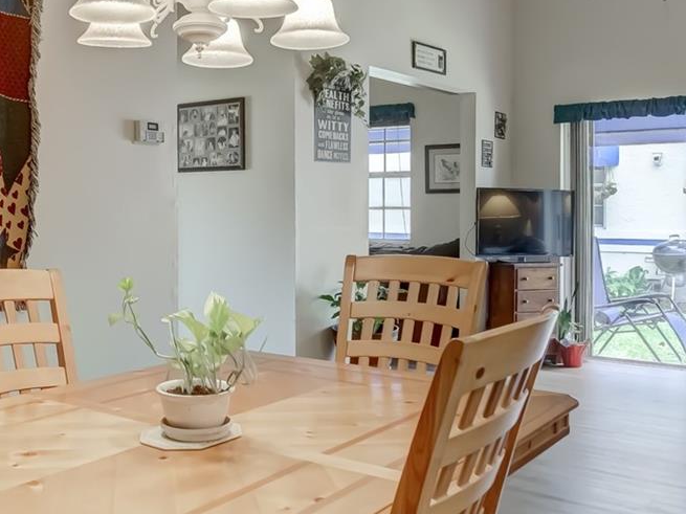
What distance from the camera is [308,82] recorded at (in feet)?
15.4

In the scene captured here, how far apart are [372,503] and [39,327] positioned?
1107mm

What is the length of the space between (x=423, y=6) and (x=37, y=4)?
345cm

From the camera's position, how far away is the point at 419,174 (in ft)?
24.2

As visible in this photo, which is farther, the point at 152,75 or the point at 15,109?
the point at 152,75

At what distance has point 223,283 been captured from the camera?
497 centimetres

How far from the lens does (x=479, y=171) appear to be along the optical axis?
672cm

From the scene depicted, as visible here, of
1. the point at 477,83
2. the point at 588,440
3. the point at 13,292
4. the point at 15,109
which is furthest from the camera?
the point at 477,83

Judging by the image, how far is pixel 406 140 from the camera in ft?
24.5

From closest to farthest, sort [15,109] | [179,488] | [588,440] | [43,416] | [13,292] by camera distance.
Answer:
[179,488] < [43,416] < [13,292] < [15,109] < [588,440]

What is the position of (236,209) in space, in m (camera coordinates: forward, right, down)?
(4.87, -0.64, -0.28)

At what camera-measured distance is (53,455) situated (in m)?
1.43

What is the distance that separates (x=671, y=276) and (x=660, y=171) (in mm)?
813

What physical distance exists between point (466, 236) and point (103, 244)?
3.83 metres

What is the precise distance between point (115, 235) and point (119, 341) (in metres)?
0.45

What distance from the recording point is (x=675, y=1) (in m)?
6.65

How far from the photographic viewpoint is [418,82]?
580 centimetres

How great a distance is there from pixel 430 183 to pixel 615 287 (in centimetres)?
164

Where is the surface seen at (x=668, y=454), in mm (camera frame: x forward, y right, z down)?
(4366, 1505, 931)

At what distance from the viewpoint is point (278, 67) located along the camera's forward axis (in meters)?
4.64

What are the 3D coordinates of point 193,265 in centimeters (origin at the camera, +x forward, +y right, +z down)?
(507, -93, 5)

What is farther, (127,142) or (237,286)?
(237,286)

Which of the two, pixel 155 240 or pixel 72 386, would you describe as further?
pixel 155 240
